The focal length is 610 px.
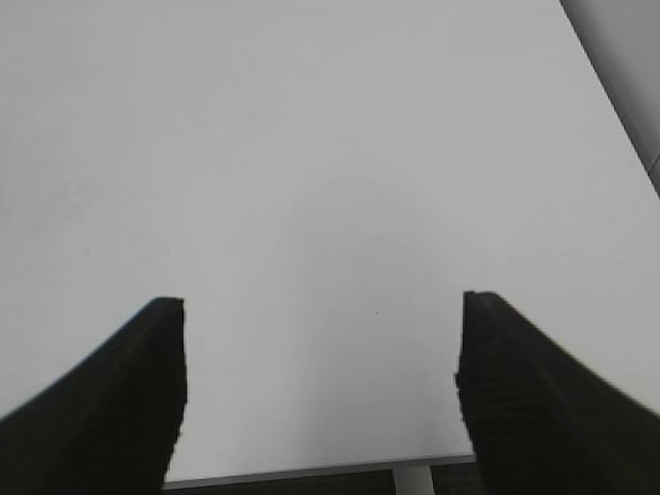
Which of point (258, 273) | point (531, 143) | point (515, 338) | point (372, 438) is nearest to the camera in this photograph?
point (515, 338)

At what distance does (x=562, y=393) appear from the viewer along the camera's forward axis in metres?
0.083

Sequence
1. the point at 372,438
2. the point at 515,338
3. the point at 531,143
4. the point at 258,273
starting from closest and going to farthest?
the point at 515,338, the point at 372,438, the point at 258,273, the point at 531,143

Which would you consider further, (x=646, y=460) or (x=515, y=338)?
(x=515, y=338)

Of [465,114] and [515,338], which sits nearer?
[515,338]

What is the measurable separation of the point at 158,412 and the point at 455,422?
0.268 metres

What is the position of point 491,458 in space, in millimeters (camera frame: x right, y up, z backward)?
(27, -36, -106)

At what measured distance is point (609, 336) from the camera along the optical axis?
1.200 feet

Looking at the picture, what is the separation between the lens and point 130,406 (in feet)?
0.300

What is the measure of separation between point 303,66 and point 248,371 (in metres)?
0.266

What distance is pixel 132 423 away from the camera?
92 mm

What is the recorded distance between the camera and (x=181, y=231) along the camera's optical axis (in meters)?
0.415

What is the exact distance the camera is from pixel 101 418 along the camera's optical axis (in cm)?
8.1

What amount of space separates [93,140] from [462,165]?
277 millimetres

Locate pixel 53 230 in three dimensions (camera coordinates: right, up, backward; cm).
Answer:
(-18.8, 1.2, -41.8)

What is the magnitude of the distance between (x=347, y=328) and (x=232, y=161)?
0.158 m

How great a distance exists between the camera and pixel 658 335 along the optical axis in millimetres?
365

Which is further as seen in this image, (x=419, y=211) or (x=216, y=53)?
(x=216, y=53)

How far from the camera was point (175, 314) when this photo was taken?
0.111m

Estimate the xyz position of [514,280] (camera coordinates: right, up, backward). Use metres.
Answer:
(0.117, -0.021, -0.388)

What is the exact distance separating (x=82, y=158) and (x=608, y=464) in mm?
449

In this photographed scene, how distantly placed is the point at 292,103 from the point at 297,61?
0.166 feet

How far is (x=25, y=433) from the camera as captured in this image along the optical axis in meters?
0.076
